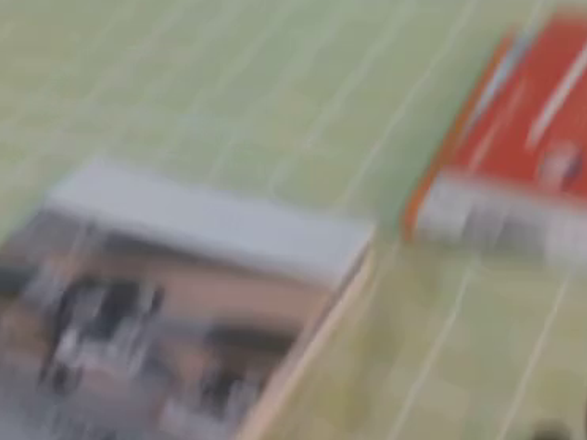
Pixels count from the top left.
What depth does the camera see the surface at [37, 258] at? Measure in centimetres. 54.8 cm
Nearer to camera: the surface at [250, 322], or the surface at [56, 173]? the surface at [250, 322]
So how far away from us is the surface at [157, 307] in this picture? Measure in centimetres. 49.6 cm
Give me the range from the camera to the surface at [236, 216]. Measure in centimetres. 53.3 cm
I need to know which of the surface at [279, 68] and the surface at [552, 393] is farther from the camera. the surface at [279, 68]
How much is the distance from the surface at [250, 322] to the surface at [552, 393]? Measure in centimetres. 14.6 cm
